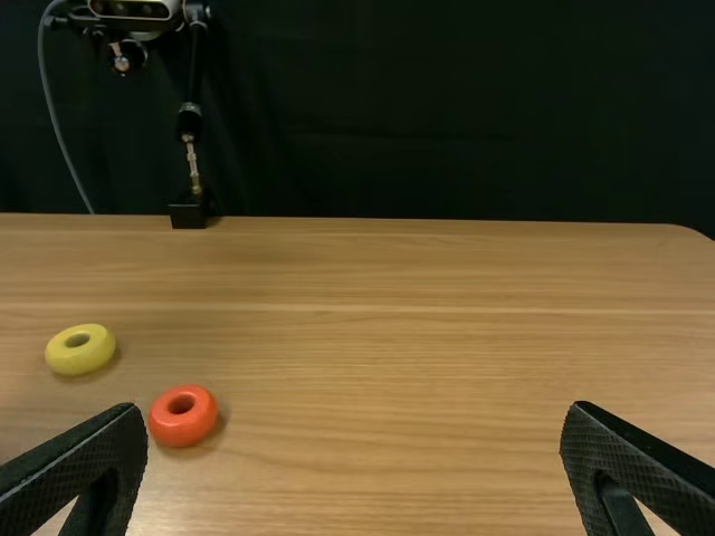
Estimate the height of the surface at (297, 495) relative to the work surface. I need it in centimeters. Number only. 0.0
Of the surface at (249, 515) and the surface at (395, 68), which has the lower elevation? surface at (249, 515)
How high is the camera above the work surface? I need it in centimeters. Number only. 23.8
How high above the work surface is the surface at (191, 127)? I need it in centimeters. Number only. 12.4
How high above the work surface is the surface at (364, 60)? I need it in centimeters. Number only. 20.2
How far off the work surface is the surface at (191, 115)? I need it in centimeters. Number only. 13.7
